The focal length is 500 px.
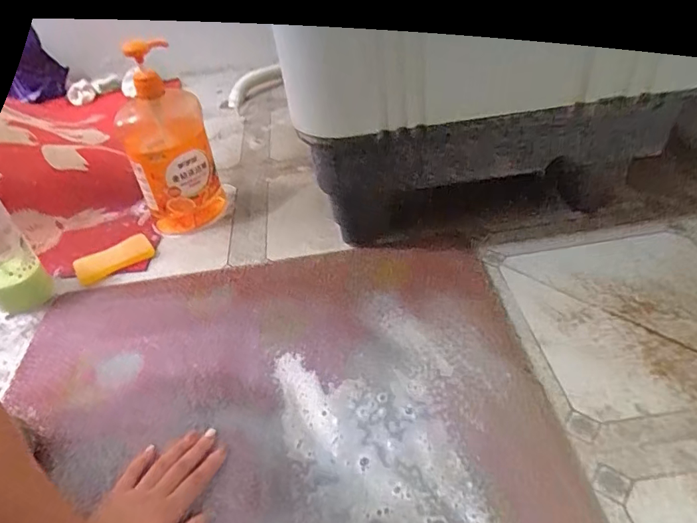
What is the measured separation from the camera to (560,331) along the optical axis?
549 millimetres

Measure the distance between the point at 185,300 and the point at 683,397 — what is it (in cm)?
57.1

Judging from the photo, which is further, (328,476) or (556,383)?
(556,383)

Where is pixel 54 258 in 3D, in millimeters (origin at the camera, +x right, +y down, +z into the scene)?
(-464, -5, 782)

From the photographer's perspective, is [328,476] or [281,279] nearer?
[328,476]

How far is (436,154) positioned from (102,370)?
1.523ft

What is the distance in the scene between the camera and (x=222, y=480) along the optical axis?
455 millimetres

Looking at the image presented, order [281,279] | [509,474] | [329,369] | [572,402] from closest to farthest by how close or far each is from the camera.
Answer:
[509,474]
[572,402]
[329,369]
[281,279]

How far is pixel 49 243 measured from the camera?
0.80 meters

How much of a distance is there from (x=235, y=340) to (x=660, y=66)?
0.54 m

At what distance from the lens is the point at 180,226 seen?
0.79 m

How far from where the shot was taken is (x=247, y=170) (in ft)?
3.13

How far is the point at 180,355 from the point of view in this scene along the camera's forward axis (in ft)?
1.89

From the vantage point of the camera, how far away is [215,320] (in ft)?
2.04

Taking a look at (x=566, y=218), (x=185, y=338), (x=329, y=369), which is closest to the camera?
(x=329, y=369)

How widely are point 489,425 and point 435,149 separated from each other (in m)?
0.31

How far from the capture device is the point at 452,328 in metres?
0.56

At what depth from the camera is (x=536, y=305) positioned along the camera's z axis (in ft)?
1.91

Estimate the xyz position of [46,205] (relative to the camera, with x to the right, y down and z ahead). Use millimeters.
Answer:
(-500, -93, 820)

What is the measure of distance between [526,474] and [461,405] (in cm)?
8.3

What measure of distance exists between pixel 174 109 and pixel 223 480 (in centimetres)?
53.1

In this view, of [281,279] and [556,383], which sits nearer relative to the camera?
[556,383]

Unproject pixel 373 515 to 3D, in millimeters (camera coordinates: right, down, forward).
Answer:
(21, 212, 414)
